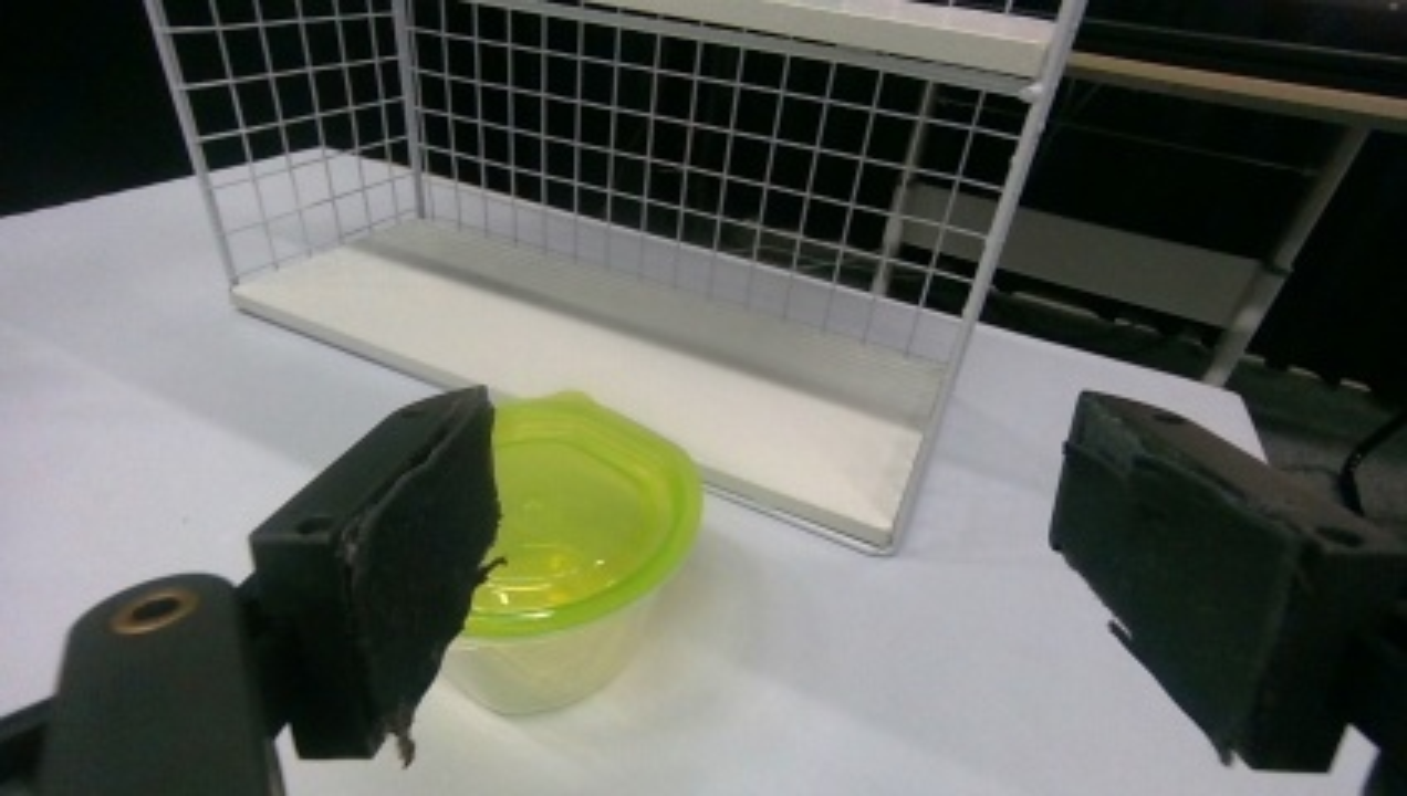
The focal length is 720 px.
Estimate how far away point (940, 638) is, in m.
0.27
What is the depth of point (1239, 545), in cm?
6.6
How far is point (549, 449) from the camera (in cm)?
25.4
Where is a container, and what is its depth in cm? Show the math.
Pixel: (598, 479)
Opposite edges: (547, 707), (609, 409)
Size in the image = √((609 - 547)² + (707 - 409)²) = 304 px
Physical size ≈ 10.2 cm
Distance from the camera = focal length × physical size / size in the image = 720 × 10.2 / 304 = 24.2 cm
